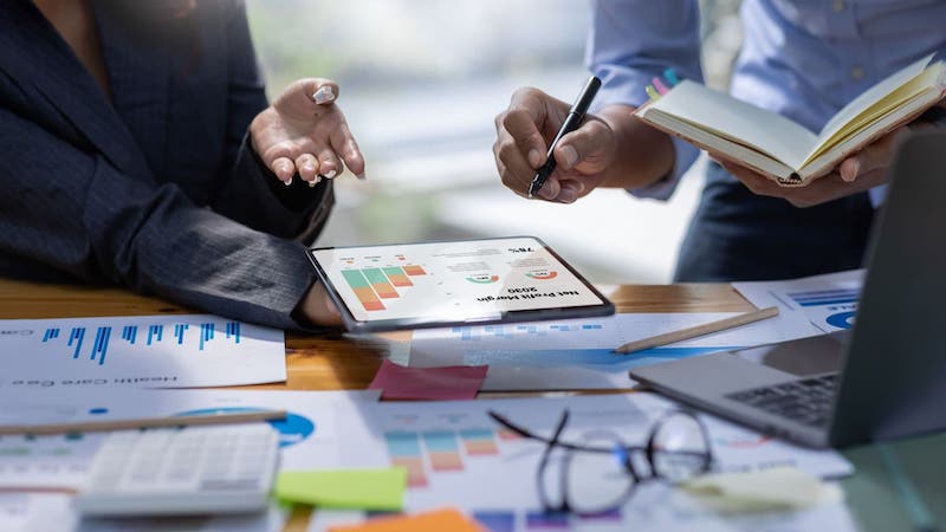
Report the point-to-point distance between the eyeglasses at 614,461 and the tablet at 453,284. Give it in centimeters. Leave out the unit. 22.7
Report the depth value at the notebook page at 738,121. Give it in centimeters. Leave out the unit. 125.5
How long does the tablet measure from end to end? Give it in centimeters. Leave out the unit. 21.4
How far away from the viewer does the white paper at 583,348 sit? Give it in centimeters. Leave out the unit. 113.4
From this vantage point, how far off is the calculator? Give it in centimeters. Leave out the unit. 90.8
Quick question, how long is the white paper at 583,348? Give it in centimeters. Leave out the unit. 31.4
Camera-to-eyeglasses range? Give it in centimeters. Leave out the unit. 94.9
